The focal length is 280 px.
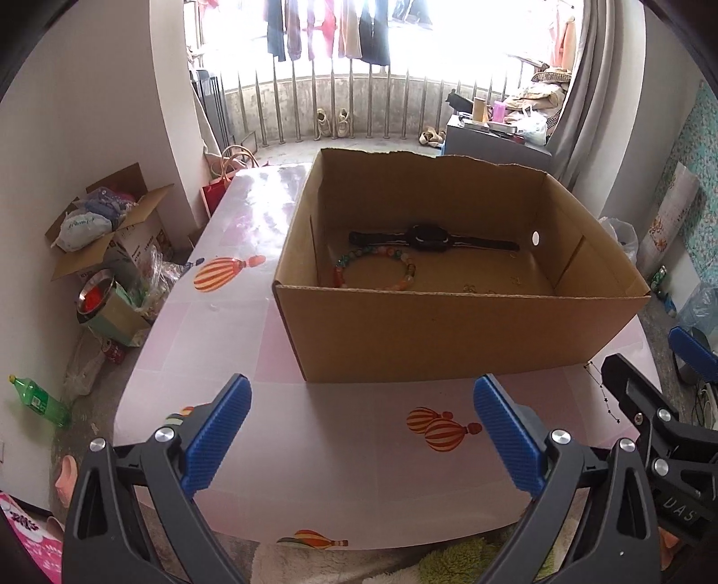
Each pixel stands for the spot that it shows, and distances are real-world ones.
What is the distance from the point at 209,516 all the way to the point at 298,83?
7.935 ft

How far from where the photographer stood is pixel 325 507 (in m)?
0.155

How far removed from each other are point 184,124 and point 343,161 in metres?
1.015

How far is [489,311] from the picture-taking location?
150 millimetres

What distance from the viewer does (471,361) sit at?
0.652 feet

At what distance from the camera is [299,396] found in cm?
21.4

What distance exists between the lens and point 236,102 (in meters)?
1.649

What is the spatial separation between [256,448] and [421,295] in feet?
0.549

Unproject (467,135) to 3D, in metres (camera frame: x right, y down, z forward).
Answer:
(0.520, -0.808, 1.079)

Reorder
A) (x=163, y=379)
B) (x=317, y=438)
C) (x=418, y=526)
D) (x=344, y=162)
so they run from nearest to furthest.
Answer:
1. (x=418, y=526)
2. (x=317, y=438)
3. (x=163, y=379)
4. (x=344, y=162)

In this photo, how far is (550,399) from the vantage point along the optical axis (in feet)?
0.669

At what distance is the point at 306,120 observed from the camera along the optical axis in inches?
74.12

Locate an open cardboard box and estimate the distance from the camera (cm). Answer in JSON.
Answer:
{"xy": [458, 333], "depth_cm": 16.6}

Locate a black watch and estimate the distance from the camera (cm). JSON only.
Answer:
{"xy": [431, 238], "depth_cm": 33.0}

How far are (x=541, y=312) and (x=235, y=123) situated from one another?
2.514 metres

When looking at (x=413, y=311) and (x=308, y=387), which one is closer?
(x=413, y=311)

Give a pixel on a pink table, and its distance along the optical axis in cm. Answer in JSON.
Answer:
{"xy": [350, 485], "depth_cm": 16.7}

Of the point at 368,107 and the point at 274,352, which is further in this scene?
the point at 368,107

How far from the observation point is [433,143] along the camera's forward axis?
1.903m

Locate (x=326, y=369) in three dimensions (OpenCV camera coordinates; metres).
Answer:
(-0.024, 0.050, 0.202)
